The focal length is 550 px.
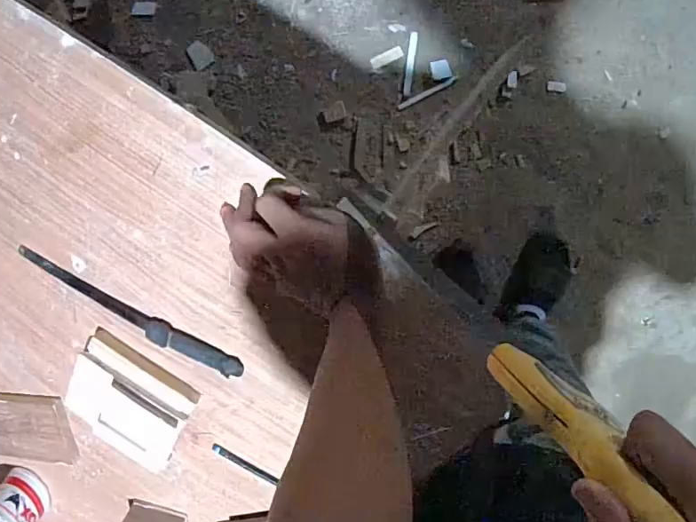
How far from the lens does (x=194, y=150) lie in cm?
50.3

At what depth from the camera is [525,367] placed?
0.885 feet

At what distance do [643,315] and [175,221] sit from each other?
118.6cm

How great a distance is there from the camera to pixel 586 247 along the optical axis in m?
1.223

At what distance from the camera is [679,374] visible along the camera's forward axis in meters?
1.261

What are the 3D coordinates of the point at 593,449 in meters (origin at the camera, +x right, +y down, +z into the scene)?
(0.113, 0.086, 0.223)

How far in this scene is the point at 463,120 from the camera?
1174 millimetres

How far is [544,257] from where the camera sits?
1233 millimetres

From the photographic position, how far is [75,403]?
0.562m

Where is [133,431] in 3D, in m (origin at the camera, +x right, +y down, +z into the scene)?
(-0.243, 0.171, 0.549)

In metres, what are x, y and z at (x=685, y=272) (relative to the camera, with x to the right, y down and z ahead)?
(0.843, -0.003, 1.197)

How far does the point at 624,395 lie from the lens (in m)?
1.304

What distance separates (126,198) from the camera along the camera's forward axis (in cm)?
52.8
